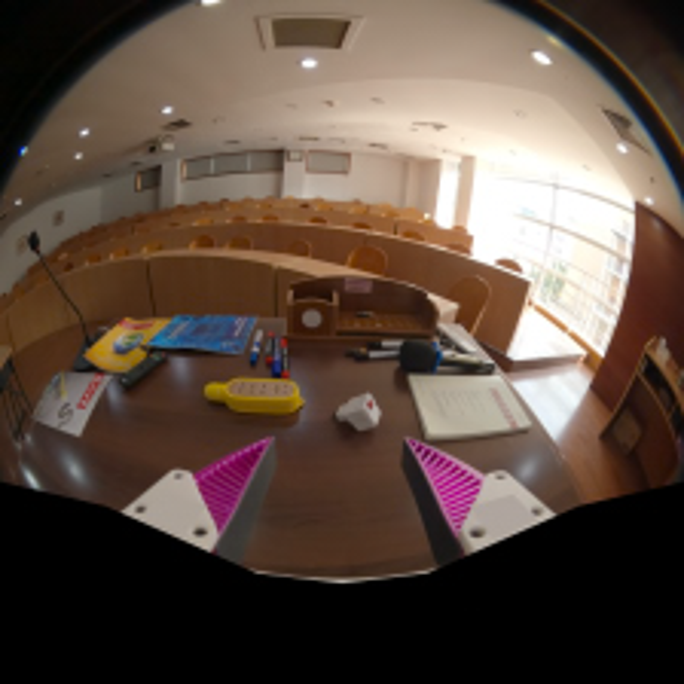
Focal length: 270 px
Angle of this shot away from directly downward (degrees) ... 59
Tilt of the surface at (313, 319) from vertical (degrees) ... 3
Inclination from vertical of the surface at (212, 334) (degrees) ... 87
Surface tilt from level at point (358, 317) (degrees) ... 10
